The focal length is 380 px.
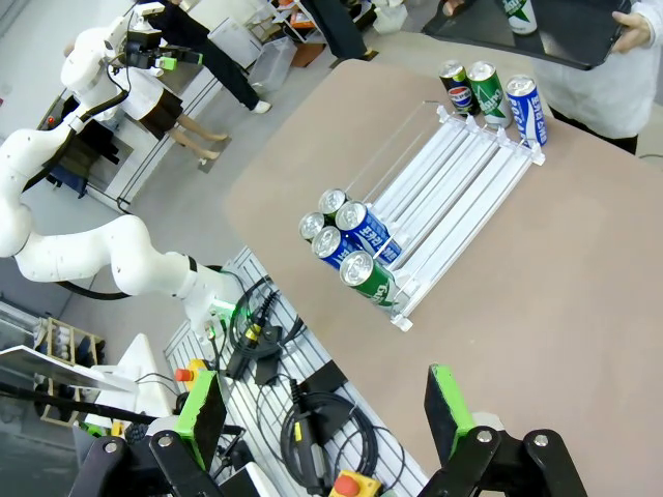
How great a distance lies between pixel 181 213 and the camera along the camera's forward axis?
313.2 cm

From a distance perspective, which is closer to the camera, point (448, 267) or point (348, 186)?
point (448, 267)

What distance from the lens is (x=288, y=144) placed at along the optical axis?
3.280 feet

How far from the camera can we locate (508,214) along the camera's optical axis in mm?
563

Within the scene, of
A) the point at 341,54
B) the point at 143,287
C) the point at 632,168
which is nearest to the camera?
the point at 632,168

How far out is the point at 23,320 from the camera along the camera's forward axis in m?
3.34

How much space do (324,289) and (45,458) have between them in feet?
8.83

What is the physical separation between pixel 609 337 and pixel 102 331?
393.6cm

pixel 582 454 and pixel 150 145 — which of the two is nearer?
pixel 582 454

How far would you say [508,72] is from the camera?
174.6 centimetres

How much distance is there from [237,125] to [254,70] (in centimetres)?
62.6

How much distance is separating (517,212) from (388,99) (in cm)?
45.0

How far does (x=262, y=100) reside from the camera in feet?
10.34

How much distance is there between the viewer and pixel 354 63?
1003 millimetres

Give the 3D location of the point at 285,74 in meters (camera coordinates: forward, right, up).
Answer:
(3.144, -0.420, 1.661)

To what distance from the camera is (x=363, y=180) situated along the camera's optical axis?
0.78 m

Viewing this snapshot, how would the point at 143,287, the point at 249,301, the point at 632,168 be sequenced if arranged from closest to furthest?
the point at 632,168
the point at 143,287
the point at 249,301

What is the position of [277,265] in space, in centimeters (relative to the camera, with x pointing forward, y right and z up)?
(81.9, -11.9, -1.9)

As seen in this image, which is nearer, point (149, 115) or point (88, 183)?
point (149, 115)

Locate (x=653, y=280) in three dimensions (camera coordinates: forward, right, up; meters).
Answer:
(0.387, 0.446, -0.032)

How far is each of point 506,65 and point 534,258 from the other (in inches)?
70.58

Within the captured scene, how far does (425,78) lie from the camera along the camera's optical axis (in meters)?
0.81

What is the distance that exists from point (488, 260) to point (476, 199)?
0.372 feet
